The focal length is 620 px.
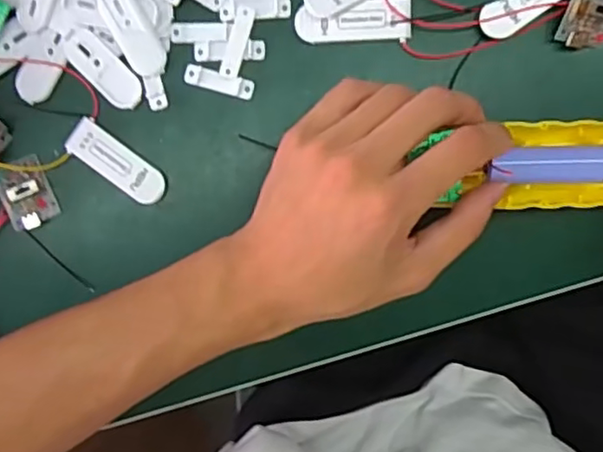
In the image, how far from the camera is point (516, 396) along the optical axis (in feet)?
1.505

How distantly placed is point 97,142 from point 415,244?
17.1 cm

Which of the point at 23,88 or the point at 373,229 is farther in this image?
the point at 23,88

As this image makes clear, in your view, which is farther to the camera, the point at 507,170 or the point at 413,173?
the point at 507,170

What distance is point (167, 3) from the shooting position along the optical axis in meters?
0.315

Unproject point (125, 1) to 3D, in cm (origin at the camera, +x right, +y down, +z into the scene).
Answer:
(-9.0, -11.5, 30.9)

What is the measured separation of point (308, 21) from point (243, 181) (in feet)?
0.291

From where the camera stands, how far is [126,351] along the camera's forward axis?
28.2 cm

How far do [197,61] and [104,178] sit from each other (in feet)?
0.263

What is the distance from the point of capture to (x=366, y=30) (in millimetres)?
321

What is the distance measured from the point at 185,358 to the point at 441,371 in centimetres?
22.7

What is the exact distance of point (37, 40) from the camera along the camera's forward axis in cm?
31.5

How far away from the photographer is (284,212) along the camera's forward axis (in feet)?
0.939

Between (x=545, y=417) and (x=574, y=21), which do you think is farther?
(x=545, y=417)

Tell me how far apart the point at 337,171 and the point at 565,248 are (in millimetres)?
155

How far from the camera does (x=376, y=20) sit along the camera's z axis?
1.050ft

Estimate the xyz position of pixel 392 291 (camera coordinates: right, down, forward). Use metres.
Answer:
(0.041, 0.030, 0.291)

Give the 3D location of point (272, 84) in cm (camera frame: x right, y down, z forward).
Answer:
(-1.6, -7.5, 32.9)

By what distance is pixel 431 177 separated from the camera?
0.261 meters

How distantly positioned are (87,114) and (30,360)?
13.1 cm

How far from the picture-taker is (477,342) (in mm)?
457

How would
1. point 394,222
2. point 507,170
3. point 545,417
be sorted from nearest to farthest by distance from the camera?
point 394,222 < point 507,170 < point 545,417

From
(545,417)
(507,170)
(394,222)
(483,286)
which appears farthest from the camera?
(545,417)
